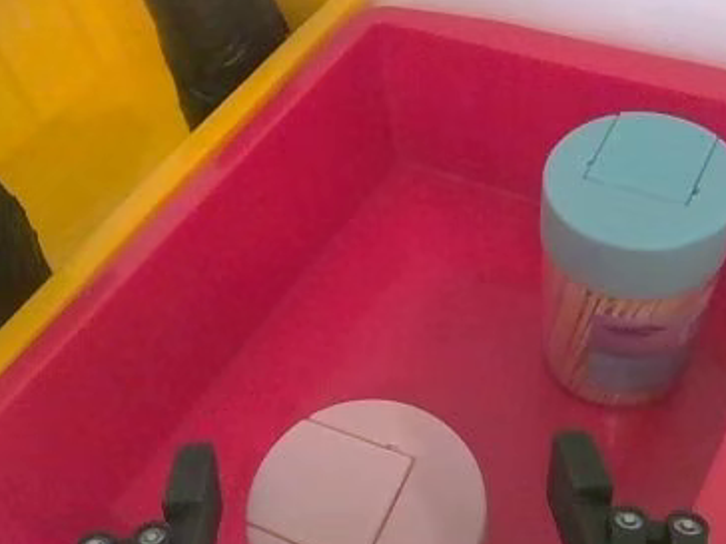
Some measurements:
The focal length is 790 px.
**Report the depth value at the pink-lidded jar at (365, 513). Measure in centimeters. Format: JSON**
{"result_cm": 15.4}

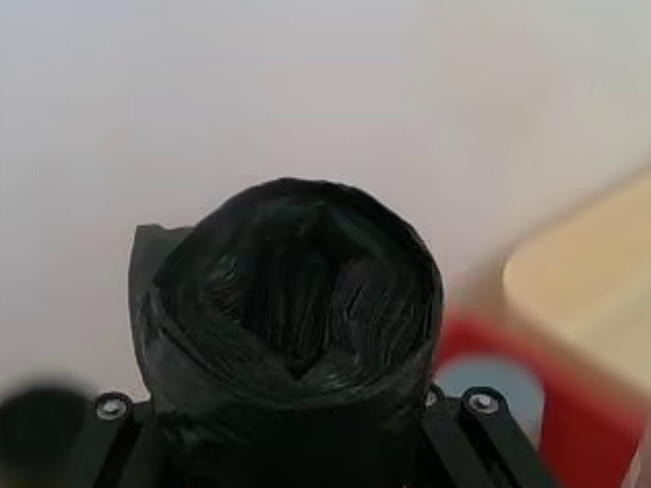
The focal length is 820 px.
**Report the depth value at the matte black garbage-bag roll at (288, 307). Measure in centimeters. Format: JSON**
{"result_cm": 13.5}

